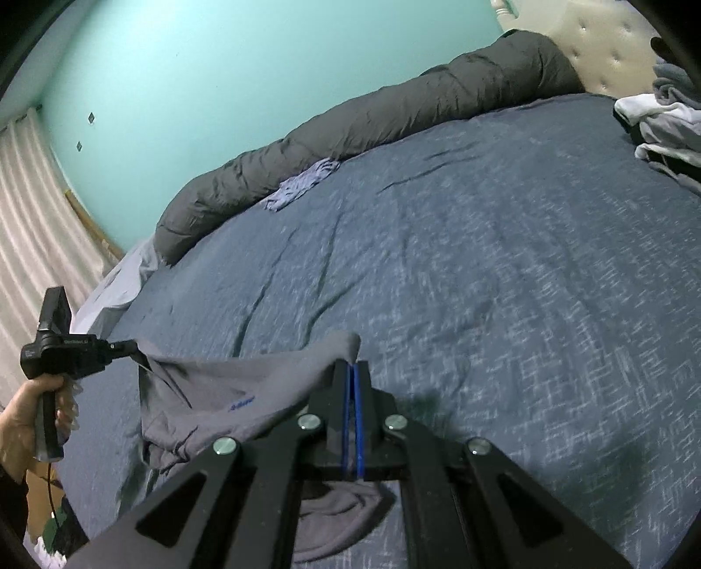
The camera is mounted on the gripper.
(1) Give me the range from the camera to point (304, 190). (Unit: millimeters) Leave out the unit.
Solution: 696
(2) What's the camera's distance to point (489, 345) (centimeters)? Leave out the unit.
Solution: 17.4
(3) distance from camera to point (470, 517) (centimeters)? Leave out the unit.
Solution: 4.9
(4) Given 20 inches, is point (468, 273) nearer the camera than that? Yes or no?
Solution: yes
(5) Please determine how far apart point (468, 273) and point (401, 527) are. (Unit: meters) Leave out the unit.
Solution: 0.208
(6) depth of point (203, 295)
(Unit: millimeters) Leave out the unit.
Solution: 499
